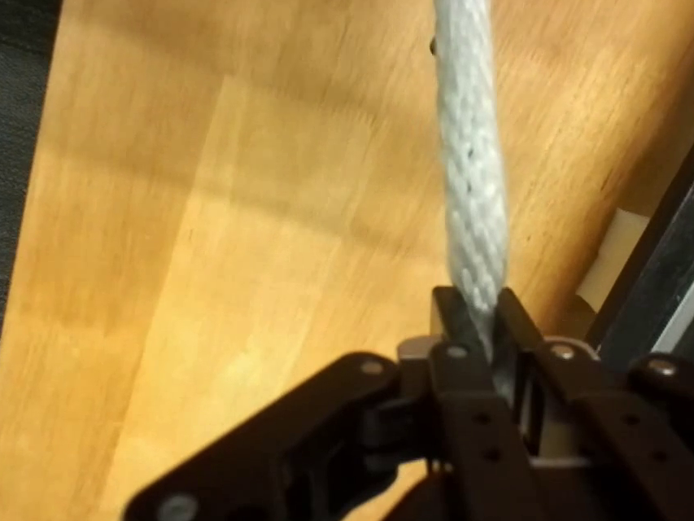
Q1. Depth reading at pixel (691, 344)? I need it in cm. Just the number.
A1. 28

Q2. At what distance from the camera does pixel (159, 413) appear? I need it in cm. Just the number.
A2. 33

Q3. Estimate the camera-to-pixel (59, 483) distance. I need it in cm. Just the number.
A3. 35

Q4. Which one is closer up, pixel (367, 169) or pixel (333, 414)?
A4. pixel (333, 414)

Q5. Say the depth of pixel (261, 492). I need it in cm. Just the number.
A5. 9

